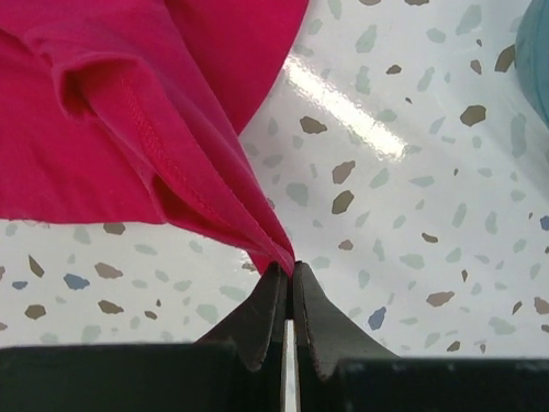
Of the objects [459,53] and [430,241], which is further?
[430,241]

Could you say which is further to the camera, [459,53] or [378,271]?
[378,271]

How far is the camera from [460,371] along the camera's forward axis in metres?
0.032

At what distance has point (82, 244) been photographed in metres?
0.325

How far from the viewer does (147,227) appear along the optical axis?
32.2 cm

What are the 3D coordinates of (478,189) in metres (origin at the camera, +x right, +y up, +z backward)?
(0.154, 0.012, -0.320)

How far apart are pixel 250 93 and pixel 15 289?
232mm

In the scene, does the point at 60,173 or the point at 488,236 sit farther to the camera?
the point at 488,236

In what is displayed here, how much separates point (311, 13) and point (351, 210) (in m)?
0.139

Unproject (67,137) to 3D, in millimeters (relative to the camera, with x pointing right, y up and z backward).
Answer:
(-135, 44, -289)

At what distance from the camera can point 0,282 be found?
0.331 meters

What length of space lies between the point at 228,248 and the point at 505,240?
0.712ft

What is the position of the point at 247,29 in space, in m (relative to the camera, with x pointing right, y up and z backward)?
(-0.017, 0.113, -0.281)

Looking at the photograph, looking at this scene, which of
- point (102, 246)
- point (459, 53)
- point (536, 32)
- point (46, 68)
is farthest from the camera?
point (102, 246)

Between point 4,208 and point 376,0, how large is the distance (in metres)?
0.290

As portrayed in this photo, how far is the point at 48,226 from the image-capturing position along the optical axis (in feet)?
1.052

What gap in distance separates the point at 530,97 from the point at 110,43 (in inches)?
10.90

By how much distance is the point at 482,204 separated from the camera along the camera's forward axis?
1.060 ft

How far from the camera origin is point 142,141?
19.1 cm

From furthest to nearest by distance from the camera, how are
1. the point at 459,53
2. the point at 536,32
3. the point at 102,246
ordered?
the point at 102,246 → the point at 459,53 → the point at 536,32

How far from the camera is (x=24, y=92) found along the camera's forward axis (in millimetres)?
278

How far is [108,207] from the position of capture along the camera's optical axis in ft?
1.010

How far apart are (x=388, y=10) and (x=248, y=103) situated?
0.111m
